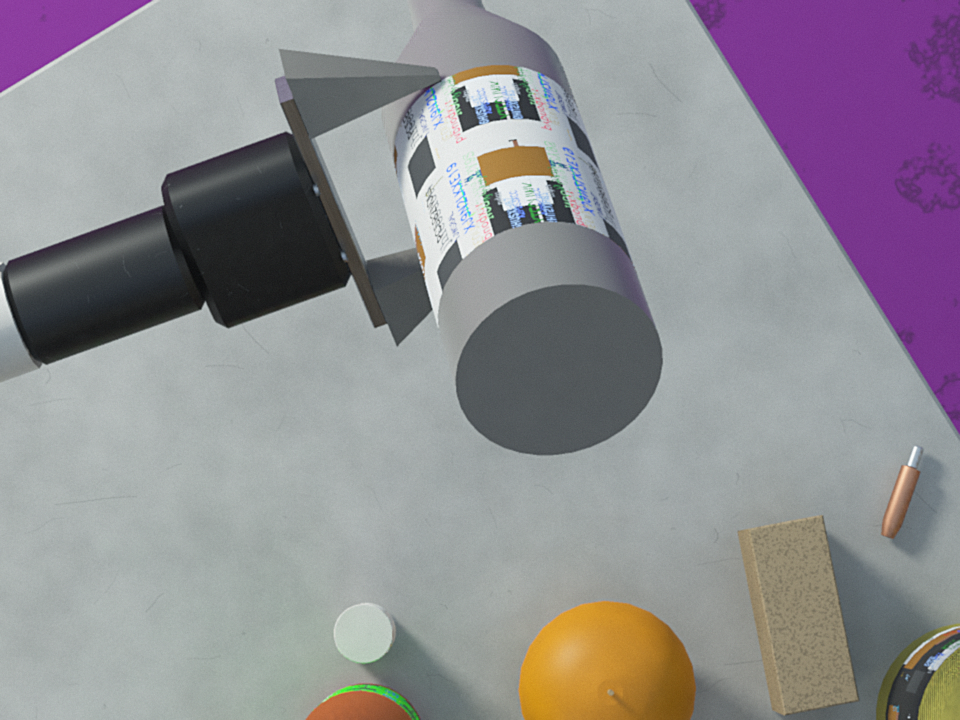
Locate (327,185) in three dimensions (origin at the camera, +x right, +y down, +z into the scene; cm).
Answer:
(-5.9, -6.8, 139.1)

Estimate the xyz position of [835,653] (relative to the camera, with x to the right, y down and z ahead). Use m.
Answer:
(0.160, 0.132, 1.610)

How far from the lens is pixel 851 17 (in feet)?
7.56

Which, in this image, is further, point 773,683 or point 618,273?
point 773,683

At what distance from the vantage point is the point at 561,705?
5.267ft

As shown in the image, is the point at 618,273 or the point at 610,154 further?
the point at 610,154

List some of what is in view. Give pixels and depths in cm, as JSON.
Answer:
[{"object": "cylinder", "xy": [364, 633], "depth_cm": 161.6}]

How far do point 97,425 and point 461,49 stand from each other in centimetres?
36.9

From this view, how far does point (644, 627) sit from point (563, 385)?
1.145 feet

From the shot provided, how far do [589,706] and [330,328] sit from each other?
22.4cm

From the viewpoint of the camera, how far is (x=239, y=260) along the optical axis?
139.6cm

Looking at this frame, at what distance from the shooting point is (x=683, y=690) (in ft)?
5.30

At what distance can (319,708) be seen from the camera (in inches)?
60.97

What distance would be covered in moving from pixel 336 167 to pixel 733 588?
0.27 m

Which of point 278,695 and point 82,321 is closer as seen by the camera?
point 82,321

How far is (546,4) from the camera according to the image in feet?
5.56

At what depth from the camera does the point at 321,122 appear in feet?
4.50

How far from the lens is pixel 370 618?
1.62 m
